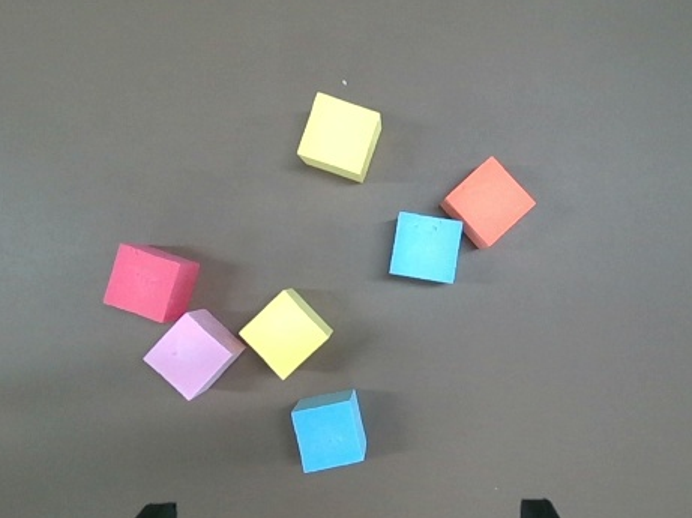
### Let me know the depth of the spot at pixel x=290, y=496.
about 60.9 centimeters

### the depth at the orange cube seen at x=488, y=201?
about 53.7 centimeters

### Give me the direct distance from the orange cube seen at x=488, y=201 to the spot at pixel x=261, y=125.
about 24.7 centimeters

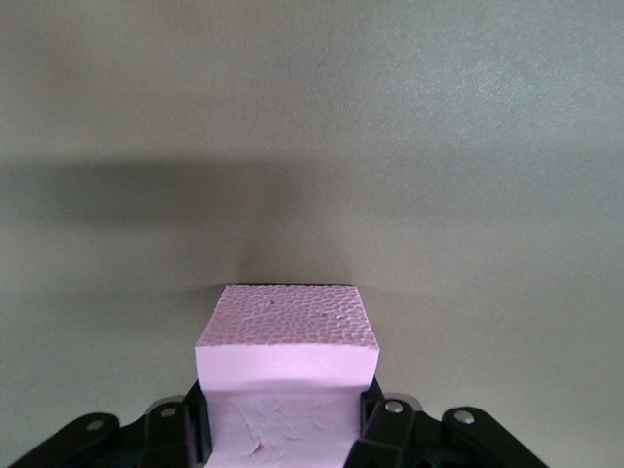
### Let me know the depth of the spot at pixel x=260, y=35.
about 15.3 centimeters

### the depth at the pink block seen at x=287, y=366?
about 12.2 centimeters

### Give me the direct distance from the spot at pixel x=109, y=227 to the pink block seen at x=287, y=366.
about 11.0 centimeters

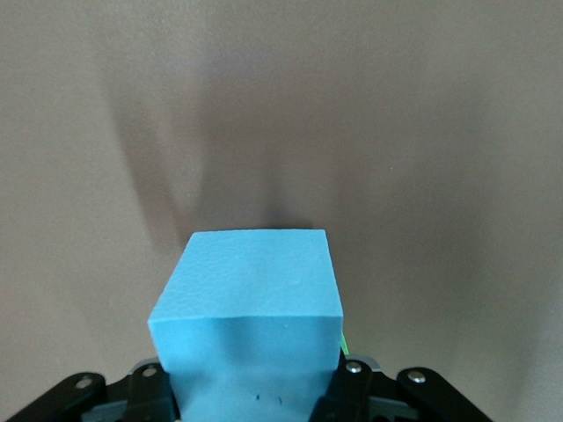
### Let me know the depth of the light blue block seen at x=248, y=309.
about 10.0 centimeters

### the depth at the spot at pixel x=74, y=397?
about 9.9 centimeters

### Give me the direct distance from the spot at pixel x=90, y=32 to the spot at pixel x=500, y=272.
about 21.1 centimeters

